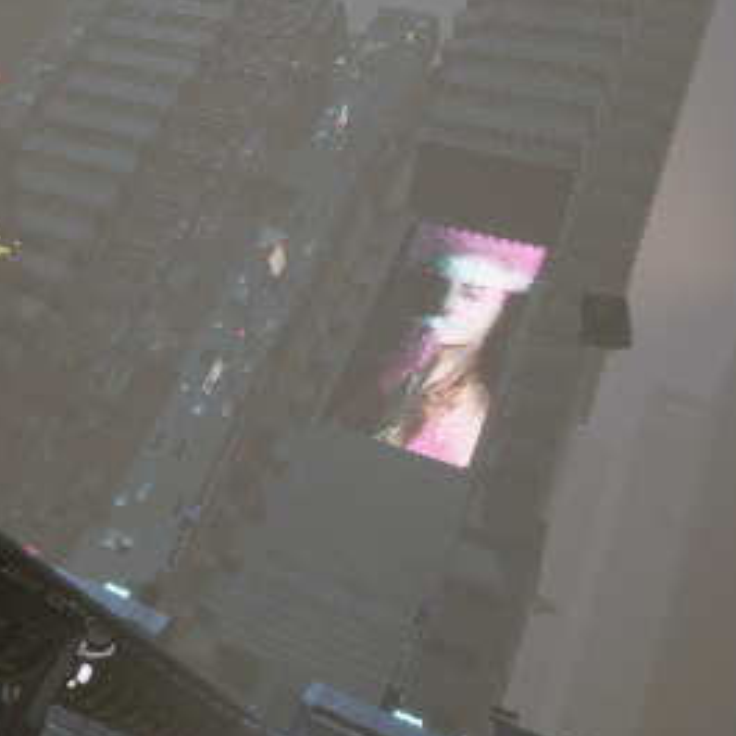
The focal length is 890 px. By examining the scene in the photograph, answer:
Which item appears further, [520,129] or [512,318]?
[512,318]

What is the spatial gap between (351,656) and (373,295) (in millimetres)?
20082

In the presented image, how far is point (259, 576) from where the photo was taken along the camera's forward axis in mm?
44369

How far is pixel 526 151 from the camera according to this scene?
51.9 metres

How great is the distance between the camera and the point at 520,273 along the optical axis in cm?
7054

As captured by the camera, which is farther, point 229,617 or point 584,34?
point 584,34

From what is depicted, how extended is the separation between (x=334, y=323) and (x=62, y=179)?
2079cm

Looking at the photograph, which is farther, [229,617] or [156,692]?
[229,617]

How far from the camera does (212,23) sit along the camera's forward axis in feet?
208

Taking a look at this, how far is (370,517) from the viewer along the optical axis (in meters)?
45.2

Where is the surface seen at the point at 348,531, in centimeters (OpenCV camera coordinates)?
(-116, 808, 4499)

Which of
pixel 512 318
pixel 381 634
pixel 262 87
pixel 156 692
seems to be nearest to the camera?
pixel 156 692

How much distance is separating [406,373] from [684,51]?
1192 inches

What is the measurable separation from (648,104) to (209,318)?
32.4 meters

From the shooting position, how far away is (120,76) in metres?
61.9

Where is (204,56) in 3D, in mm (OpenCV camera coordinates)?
(-12001, -22590, 62405)

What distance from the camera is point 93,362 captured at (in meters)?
53.4

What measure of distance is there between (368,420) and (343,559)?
2526cm

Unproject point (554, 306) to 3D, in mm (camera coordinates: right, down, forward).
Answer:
(10834, -3787, 54054)

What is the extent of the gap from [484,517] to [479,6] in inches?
1614

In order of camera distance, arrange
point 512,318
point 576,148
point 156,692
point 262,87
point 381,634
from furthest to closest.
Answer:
point 512,318 > point 262,87 > point 576,148 > point 381,634 > point 156,692

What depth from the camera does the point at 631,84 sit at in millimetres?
61738

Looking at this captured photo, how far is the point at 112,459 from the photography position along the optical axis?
53.5 meters
